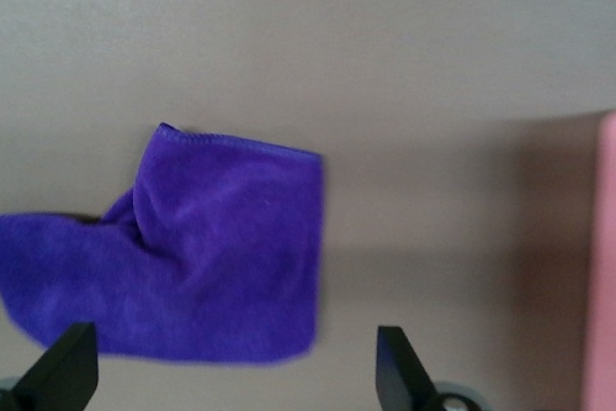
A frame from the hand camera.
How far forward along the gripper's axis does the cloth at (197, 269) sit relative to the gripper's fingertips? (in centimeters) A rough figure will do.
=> 14
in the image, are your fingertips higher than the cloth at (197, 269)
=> no
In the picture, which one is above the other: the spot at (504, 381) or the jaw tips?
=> the jaw tips
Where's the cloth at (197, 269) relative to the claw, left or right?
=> left
